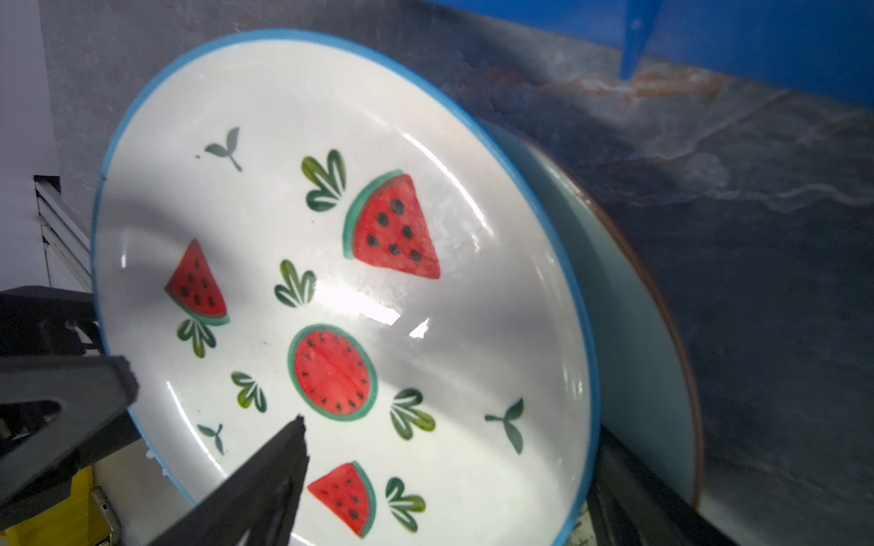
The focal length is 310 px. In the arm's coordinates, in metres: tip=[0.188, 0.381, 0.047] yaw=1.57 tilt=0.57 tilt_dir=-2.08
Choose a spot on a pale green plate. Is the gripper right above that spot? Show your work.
Pale green plate: pixel (638, 307)
Where the gripper would land: (456, 414)
Offset right in the picture ≈ 0.048 m
Offset up in the picture ≈ 0.044 m
Picture right, in the arm's axes = (cos(yaw), sin(yaw)) = (cos(1.57), sin(1.57)) = (0.001, 1.000)
Picture up, in the arm's axes = (-sin(yaw), cos(yaw)) = (-1.000, 0.001)
Move = offset right × picture right + offset up × picture up = 0.048 × (0.001, 1.000) + 0.044 × (-1.000, 0.001) = (-0.044, 0.048) m
New position = tip + move = (0.188, 0.381) + (-0.044, 0.048) = (0.144, 0.429) m
Distance to move = √((-0.044)² + 0.048²) = 0.065 m
Lined up (within 0.02 m)? 0.065 ≥ 0.02, so no
